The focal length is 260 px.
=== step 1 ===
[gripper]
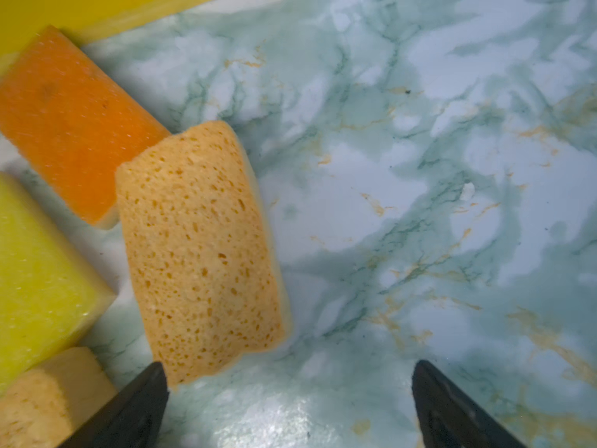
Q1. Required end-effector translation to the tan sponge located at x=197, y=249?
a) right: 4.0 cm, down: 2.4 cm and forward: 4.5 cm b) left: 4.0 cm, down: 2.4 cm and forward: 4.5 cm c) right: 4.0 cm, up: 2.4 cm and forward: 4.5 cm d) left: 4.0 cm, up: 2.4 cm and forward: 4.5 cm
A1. d

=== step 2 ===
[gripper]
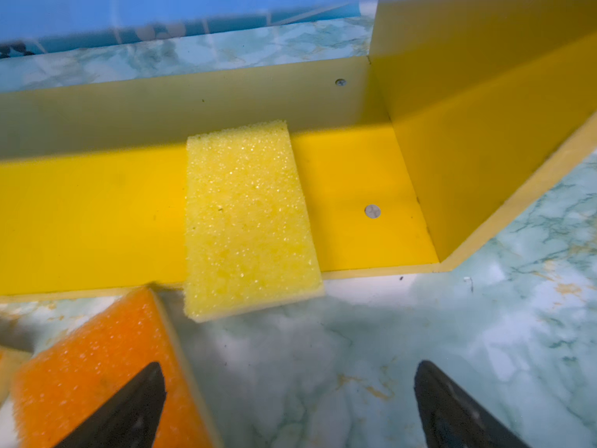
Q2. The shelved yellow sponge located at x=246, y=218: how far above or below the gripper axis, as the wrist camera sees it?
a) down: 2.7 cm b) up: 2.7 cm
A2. b

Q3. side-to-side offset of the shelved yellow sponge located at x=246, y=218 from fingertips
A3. left: 2.0 cm

